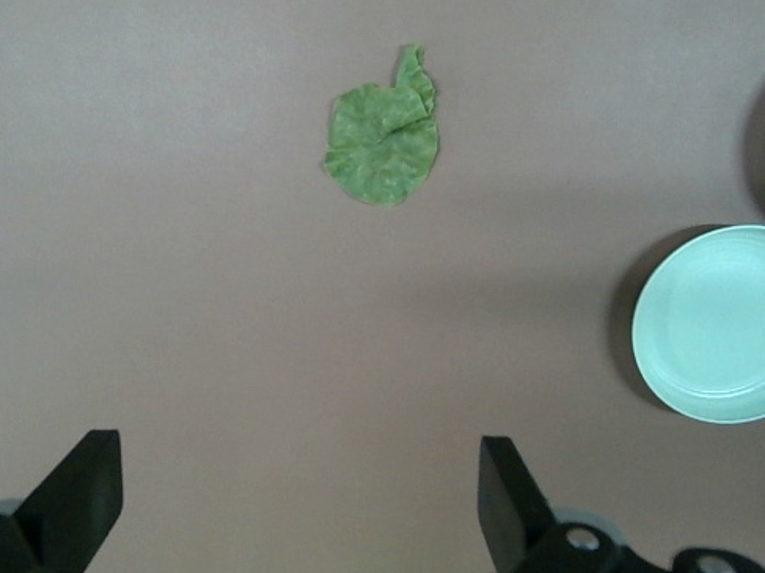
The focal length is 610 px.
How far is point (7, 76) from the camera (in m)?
0.582
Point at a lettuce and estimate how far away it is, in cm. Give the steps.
Position in the image: (384, 143)
Opposite edges: (330, 116), (437, 131)
Size in pixels = sqrt((437 - 330)^2 + (131 - 116)^2) = 108 px
Physical size: about 10.2 cm
Distance = focal length * physical size / size in pixels = 610 * 10.2 / 108 = 57.6 cm
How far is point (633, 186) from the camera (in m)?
0.583
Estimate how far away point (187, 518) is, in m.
0.660
